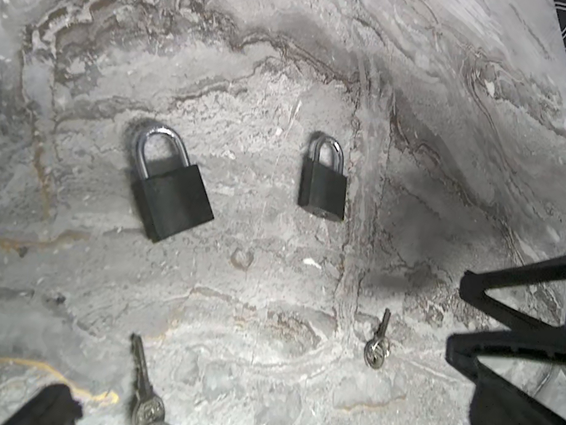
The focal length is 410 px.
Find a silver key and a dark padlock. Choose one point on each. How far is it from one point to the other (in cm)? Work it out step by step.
Silver key: pixel (147, 417), depth ≈ 17.7 cm
Dark padlock: pixel (172, 197), depth ≈ 19.5 cm
Offset across the image ≈ 8.8 cm
Depth offset = 19.5 - 17.7 = 1.8 cm
Distance = √(offset across the image² + depth offset²) = √(8.8² + 1.8²) = 9.0 cm
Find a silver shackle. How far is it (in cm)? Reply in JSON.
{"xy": [156, 127], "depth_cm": 20.1}
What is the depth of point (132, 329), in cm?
18.3
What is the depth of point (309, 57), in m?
0.290
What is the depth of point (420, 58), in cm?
38.1
